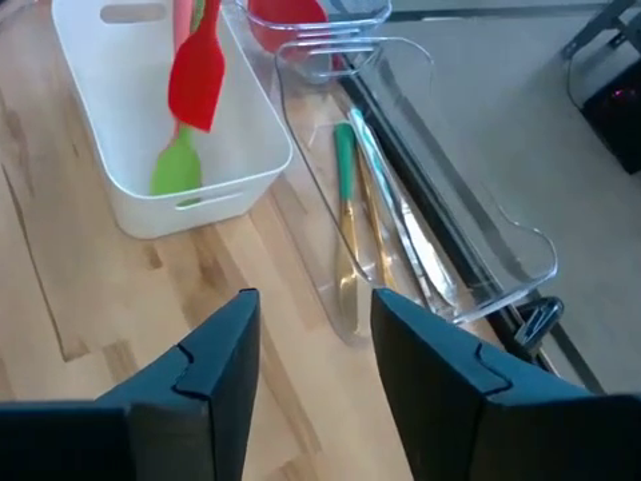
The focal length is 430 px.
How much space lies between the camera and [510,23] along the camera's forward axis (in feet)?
8.58

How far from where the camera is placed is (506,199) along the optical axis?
1917 mm

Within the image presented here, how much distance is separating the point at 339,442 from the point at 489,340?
0.19m

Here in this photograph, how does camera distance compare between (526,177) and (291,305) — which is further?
(526,177)

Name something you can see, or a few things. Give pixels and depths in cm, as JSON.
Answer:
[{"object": "green spatula", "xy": [176, 167], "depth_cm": 34.9}]

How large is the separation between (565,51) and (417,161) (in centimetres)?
280.2

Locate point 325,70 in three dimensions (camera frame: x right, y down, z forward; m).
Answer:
(0.004, -0.159, 0.407)

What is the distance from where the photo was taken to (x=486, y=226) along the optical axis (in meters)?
0.48

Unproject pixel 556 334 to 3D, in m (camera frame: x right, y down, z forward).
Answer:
(0.869, 0.349, 1.682)

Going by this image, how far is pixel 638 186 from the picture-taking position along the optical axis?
7.740 ft

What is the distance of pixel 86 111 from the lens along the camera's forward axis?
0.31 m

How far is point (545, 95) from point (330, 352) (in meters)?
2.52

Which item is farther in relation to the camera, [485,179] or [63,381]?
[485,179]

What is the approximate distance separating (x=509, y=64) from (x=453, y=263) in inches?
92.60

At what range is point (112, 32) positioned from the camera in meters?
0.36

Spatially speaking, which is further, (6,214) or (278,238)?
(278,238)

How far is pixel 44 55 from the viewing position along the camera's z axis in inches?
14.81

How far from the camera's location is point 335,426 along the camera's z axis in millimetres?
339
